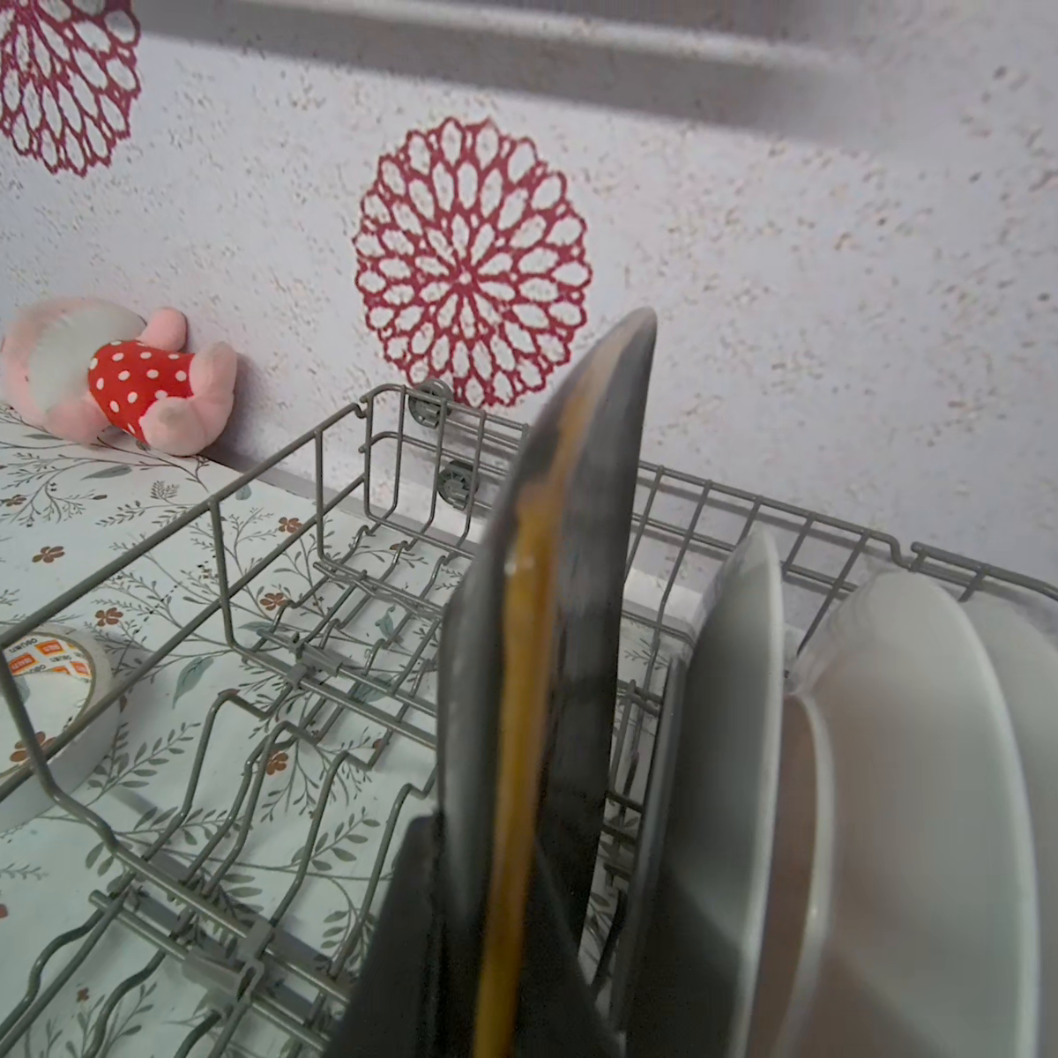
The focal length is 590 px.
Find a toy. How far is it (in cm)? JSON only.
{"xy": [57, 343], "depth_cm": 45.3}
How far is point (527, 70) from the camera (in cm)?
32.9
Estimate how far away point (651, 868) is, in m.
0.13
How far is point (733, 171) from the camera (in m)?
0.31
